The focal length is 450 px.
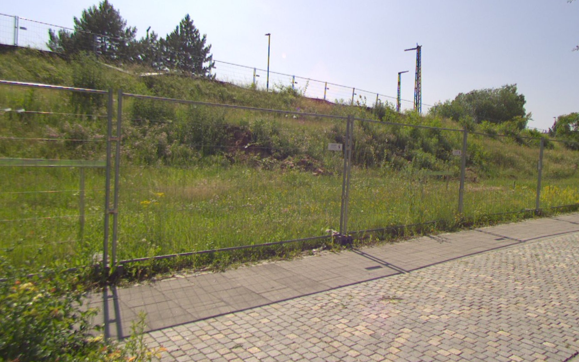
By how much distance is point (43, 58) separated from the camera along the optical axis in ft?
70.3

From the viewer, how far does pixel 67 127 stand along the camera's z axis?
13081 millimetres

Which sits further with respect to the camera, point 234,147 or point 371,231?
point 234,147

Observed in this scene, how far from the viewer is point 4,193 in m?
8.29

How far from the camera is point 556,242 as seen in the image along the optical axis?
768cm

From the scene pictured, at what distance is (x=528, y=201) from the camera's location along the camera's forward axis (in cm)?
1249

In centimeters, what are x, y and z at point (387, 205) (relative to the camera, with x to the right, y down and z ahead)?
(210, 50, 957)

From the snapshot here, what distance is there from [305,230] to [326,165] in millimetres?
9891

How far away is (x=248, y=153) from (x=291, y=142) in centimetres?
199

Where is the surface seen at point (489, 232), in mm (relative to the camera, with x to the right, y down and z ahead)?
(3889, 954, 8614)

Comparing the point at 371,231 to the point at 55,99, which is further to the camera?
the point at 55,99

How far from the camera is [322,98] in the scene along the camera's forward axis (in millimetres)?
34371

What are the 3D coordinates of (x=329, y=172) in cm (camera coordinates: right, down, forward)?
(154, -33, 1717)

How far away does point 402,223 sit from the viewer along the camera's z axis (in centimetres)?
823

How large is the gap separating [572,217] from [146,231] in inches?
407

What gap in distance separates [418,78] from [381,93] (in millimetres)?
25780

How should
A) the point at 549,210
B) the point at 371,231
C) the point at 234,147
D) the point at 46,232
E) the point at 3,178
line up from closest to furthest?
the point at 46,232
the point at 371,231
the point at 3,178
the point at 549,210
the point at 234,147

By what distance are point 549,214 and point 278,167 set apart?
353 inches

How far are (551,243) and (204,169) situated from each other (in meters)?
9.59

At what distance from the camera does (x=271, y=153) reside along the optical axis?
18626 millimetres

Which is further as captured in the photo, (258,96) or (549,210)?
(258,96)

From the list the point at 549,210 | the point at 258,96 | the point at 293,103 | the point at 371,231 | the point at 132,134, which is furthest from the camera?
the point at 293,103

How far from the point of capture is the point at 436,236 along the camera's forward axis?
796 centimetres
